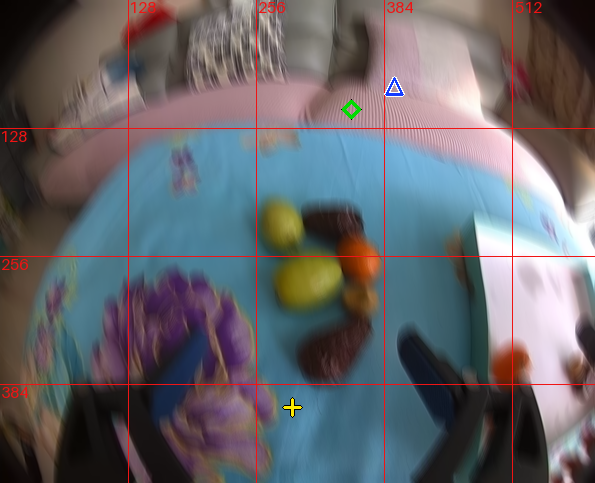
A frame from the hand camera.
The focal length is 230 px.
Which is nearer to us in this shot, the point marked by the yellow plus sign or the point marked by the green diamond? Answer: the point marked by the yellow plus sign
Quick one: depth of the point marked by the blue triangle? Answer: Roughly 487 millimetres.
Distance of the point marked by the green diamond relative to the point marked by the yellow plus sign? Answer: It comes to 492 millimetres.
